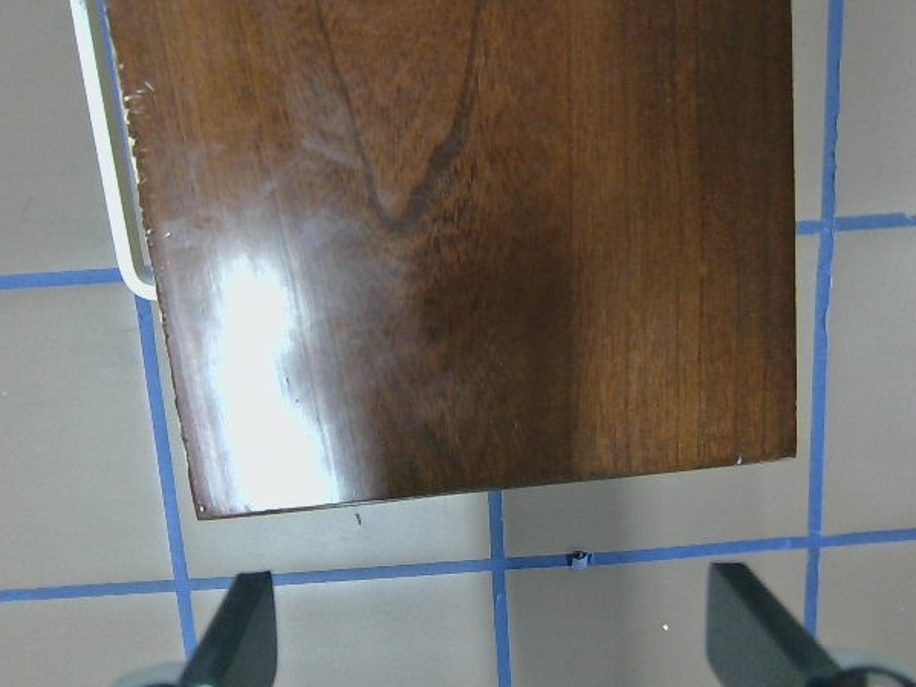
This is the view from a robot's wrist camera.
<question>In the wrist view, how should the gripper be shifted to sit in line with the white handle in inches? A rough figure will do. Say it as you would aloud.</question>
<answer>left by six inches, then up by five inches</answer>
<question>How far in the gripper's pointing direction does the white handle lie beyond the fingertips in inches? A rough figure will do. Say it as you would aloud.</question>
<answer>seven inches</answer>
